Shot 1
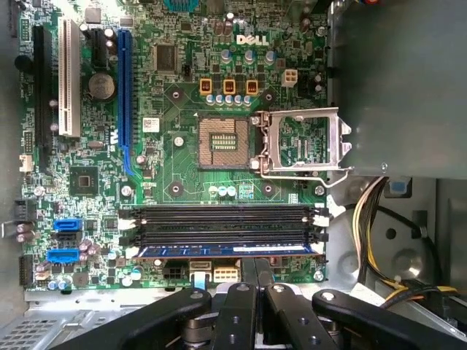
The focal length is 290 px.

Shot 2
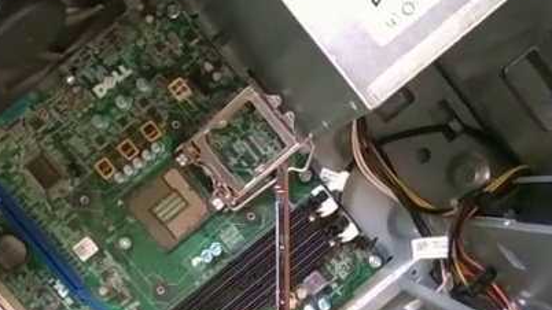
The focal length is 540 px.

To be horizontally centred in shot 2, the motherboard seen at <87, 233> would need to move right.
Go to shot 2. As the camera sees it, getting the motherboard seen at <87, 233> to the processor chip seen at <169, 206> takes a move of 52 mm right, 17 mm up and 0 mm back.
